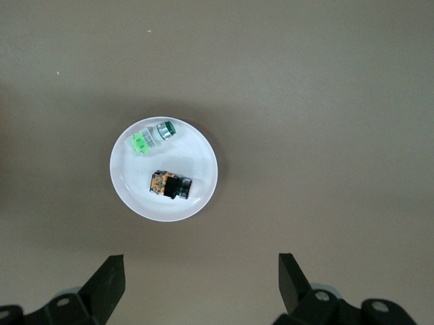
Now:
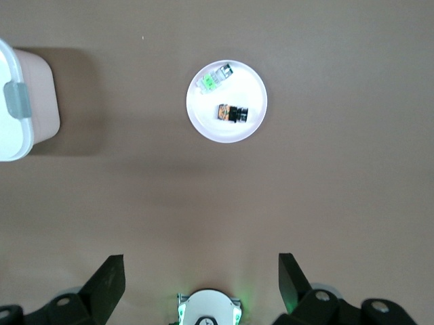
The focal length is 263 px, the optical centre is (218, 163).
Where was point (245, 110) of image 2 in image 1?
[188, 183]
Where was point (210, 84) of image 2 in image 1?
[142, 146]
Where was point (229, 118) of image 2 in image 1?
[165, 193]
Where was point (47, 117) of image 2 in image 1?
out of view
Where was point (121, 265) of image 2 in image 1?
on the gripper
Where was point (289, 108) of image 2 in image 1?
[246, 181]
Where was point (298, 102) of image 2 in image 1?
[259, 175]
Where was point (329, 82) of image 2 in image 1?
[299, 152]
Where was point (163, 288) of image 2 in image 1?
out of view
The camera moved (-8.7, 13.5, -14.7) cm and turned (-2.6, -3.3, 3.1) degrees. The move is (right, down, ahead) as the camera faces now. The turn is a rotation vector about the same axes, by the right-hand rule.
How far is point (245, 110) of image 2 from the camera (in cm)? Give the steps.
Match in image 1: (188, 183)
Lens distortion: small
Corrected for the turn = (188, 183) rotated by (2.6, 3.3, -3.1) degrees = (204, 172)
Disparity in y = 172 - 110 = 62 px
Pixels from centre = 172 - 163 = 9 px
Depth = (focal length * move down - pixels from centre * move ahead) / disparity = (263 * 13.5 - 9 * (-14.7)) / 62 = (3550.5 - (-132.3)) / 62 = 3682.8 / 62 = 59.4 cm
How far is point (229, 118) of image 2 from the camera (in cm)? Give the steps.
Match in image 1: (165, 193)
Lens distortion: small
Corrected for the turn = (165, 193) rotated by (2.6, 3.3, -3.1) degrees = (182, 183)
Disparity in y = 183 - 118 = 65 px
Pixels from centre = 183 - 163 = 20 px
Depth = (focal length * move down - pixels from centre * move ahead) / disparity = (263 * 13.5 - 20 * (-14.7)) / 65 = (3550.5 - (-294)) / 65 = 3844.5 / 65 = 59.1 cm
